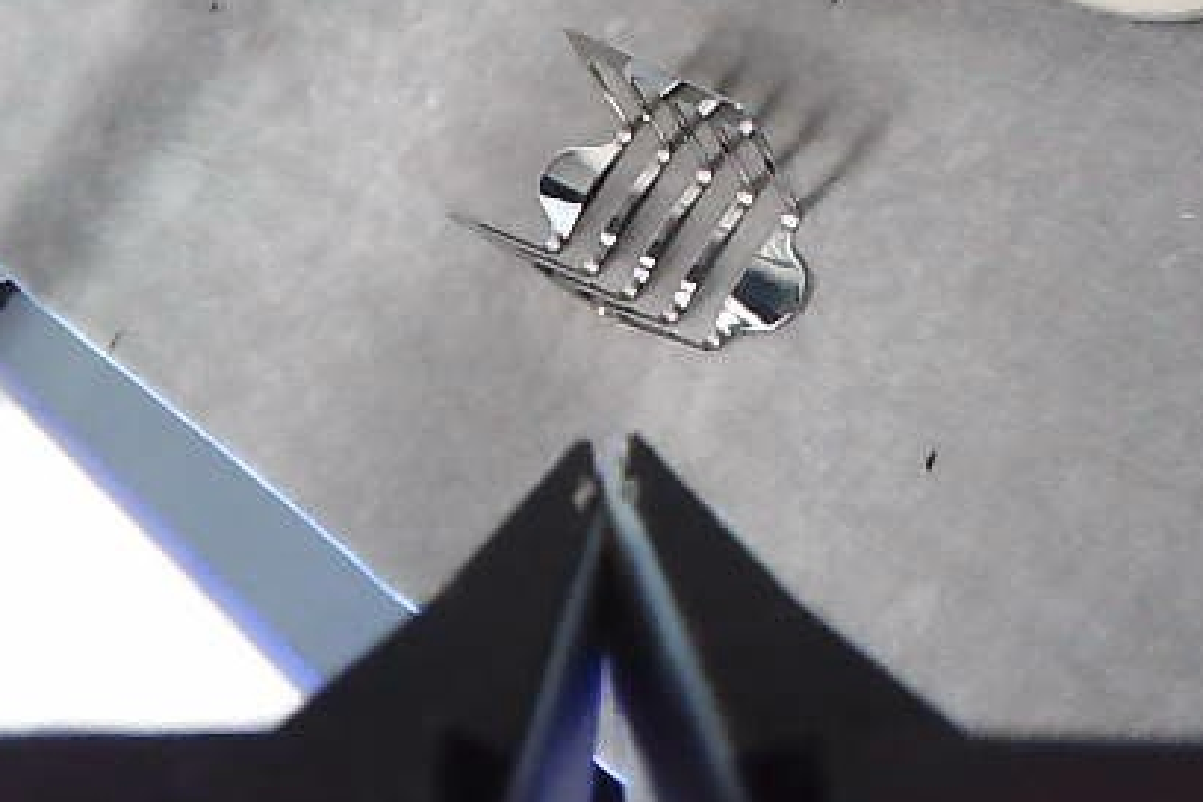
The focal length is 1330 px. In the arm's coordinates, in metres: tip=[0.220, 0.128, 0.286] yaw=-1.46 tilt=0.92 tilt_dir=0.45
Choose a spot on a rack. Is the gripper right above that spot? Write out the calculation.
Rack: at (656, 196)
Spot straight below the gripper: (1028, 778)
Gap right in the picture ≈ -0.100 m
Gap up in the picture ≈ 0.190 m
Picture right, in the arm's axes = (cos(yaw), sin(yaw)) = (cos(-1.46), sin(-1.46)) = (0.111, -0.994)
Picture up, in the arm's axes = (-sin(yaw), cos(yaw)) = (0.994, 0.111)
Move = gap right × picture right + gap up × picture up = -0.100 × (0.111, -0.994) + 0.190 × (0.994, 0.111) = (0.178, 0.120) m
New position = tip + move = (0.220, 0.128) + (0.178, 0.120) = (0.398, 0.248) m
Distance to move = √(0.178² + 0.120²) = 0.215 m
Lined up (within 0.02 m)? 0.215 ≥ 0.02, so no
